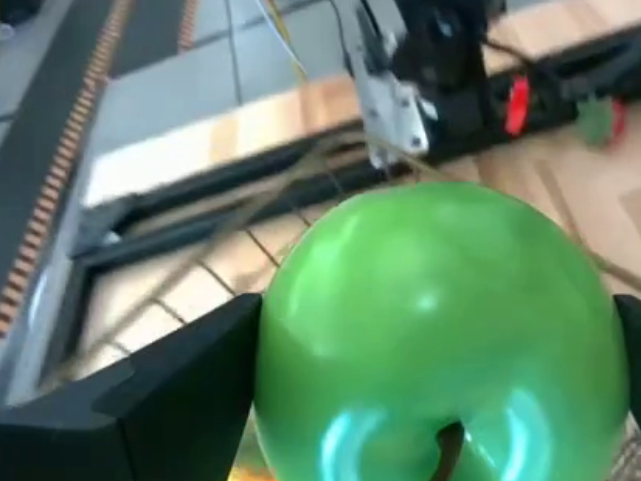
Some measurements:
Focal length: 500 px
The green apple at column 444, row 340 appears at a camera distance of 79 millimetres.
